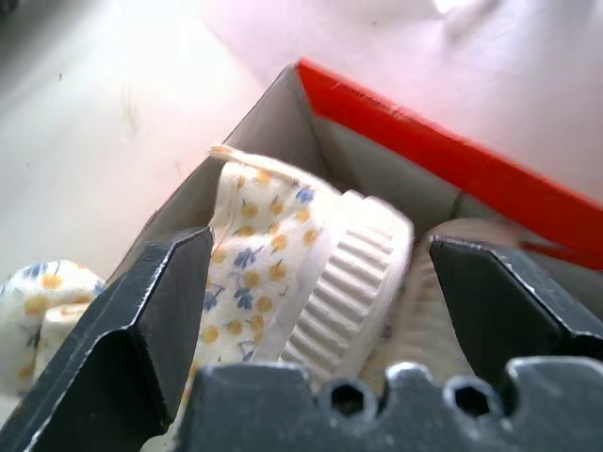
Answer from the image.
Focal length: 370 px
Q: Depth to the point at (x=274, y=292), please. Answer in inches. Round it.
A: 5
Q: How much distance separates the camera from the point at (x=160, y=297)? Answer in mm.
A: 65
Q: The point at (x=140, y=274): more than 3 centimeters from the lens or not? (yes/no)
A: Yes
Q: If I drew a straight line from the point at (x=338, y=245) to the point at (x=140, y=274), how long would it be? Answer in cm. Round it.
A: 7
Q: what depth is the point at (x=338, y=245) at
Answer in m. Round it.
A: 0.12
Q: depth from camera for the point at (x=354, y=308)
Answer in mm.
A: 112
